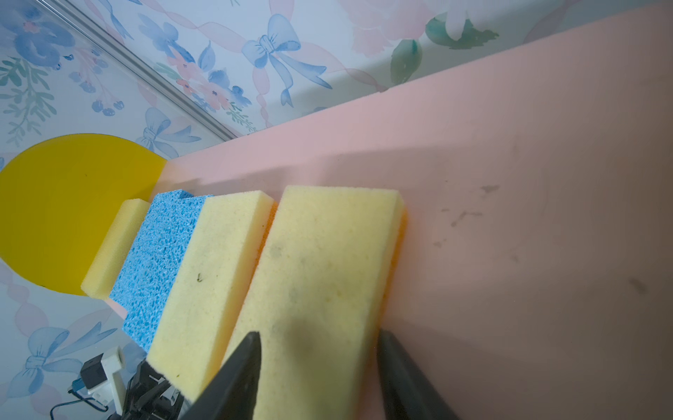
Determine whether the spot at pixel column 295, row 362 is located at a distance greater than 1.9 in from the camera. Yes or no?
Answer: yes
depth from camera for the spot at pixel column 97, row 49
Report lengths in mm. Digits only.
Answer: 568
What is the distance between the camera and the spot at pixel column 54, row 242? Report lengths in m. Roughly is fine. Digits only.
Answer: 0.28
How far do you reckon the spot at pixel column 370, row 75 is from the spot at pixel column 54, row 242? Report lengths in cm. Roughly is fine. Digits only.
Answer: 50
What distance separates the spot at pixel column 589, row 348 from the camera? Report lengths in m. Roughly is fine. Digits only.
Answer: 0.07
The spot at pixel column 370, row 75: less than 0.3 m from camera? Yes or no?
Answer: no
